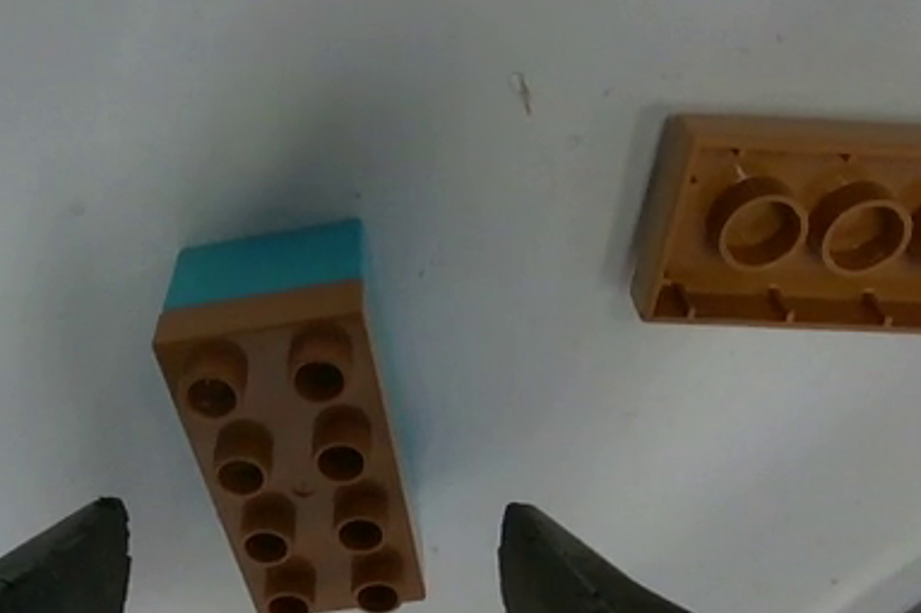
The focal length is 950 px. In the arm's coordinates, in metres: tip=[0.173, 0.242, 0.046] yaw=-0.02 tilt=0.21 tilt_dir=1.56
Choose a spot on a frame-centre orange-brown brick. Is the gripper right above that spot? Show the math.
Frame-centre orange-brown brick: pixel (282, 467)
Spot straight below the gripper: (311, 493)
Gap right in the image: about -0.004 m
Gap up in the image: about 0.005 m
Image right, in the arm's axes = (cos(yaw), sin(yaw)) = (cos(-0.02), sin(-0.02)) = (1.000, -0.020)
Image up, in the arm's axes = (-sin(yaw), cos(yaw)) = (0.020, 1.000)
Move = gap right * image right + gap up * image up = -0.004 * (1.000, -0.020) + 0.005 * (0.020, 1.000) = (-0.004, 0.005) m
Goal = tip + move = (0.173, 0.242) + (-0.004, 0.005) = (0.169, 0.247) m
Distance to move = sqrt((-0.004)^2 + 0.005^2) = 0.006 m
Lined up (within 0.02 m)? 0.006 < 0.02, so yes
